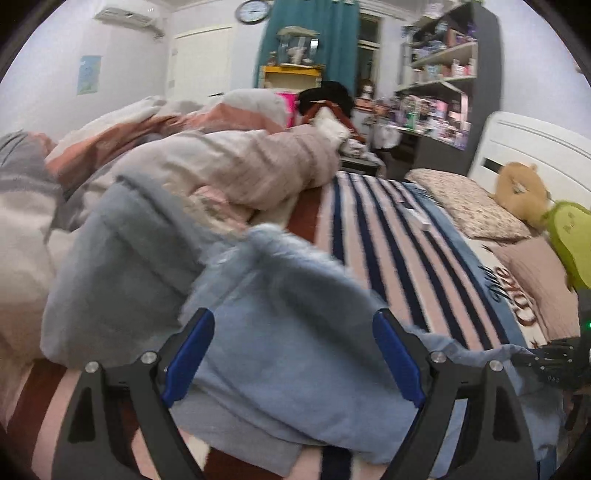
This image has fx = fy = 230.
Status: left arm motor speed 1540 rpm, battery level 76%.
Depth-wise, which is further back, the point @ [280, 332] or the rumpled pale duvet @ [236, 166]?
The rumpled pale duvet

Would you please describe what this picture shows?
The picture shows a bedroom with a striped bed covered in rumpled bedding and a blue-grey cloth, with pillows and plush toys on the right, shelves and a teal curtain behind, and black gripper fingers with blue pads in the foreground.

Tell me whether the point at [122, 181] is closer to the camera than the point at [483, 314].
Yep

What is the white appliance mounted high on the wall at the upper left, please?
It is an air conditioner unit.

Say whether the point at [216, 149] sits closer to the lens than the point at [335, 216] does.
Yep

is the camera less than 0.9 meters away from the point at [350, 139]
Nope

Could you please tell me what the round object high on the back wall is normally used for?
It is a clock, which is normally used for telling the time.

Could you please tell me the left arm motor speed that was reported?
The reported left arm motor speed is 1540 rpm.

